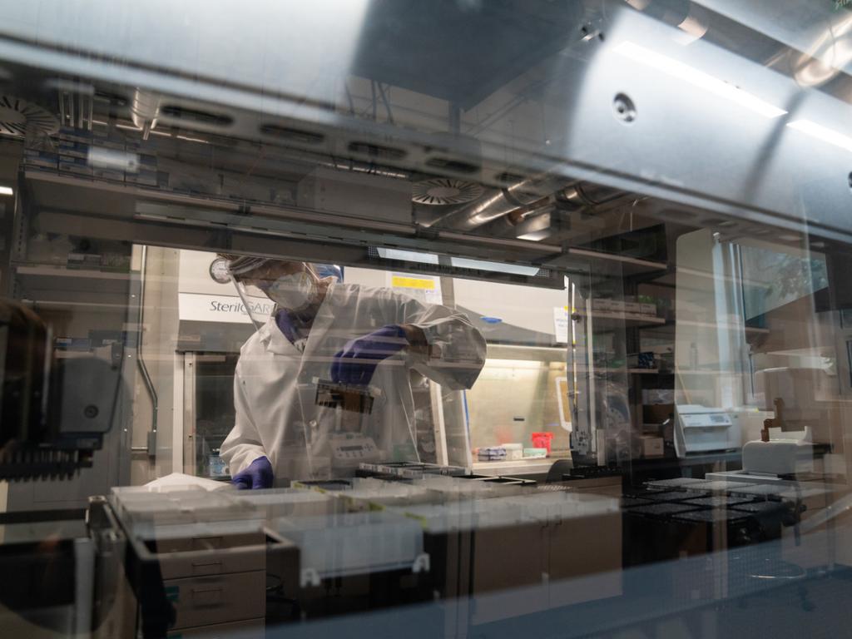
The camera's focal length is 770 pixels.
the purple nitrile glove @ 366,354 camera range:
7.3 feet
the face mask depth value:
7.2 feet
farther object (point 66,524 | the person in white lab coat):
the person in white lab coat
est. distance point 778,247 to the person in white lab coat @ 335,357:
5.1 feet
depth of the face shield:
7.1 feet
